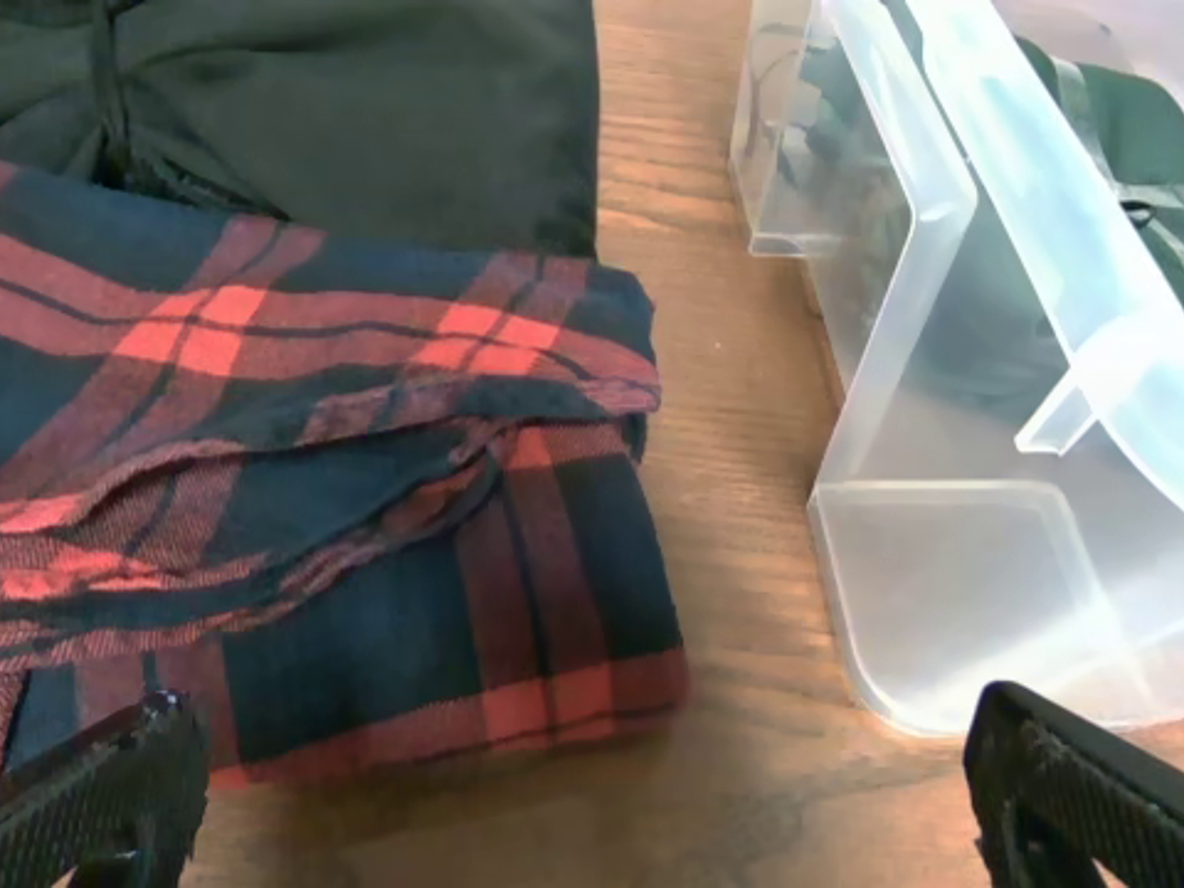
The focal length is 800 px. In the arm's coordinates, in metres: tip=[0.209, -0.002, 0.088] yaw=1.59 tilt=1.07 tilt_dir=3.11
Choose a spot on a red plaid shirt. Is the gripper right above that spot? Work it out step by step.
Red plaid shirt: pixel (198, 469)
Spot straight below the gripper: (525, 858)
Gap right in the image ≈ -0.079 m
Gap up in the image ≈ 0.072 m
Image right, in the arm's axes = (cos(yaw), sin(yaw)) = (cos(1.59), sin(1.59)) = (-0.019, 1.000)
Image up, in the arm's axes = (-sin(yaw), cos(yaw)) = (-1.000, -0.019)
Move = gap right × image right + gap up × image up = -0.079 × (-0.019, 1.000) + 0.072 × (-1.000, -0.019) = (-0.070, -0.080) m
Goal = tip + move = (0.209, -0.002) + (-0.070, -0.080) = (0.139, -0.082) m
Length of the move = √((-0.070)² + (-0.080)²) = 0.106 m
Lined up (within 0.02 m)? 0.106 ≥ 0.02, so no
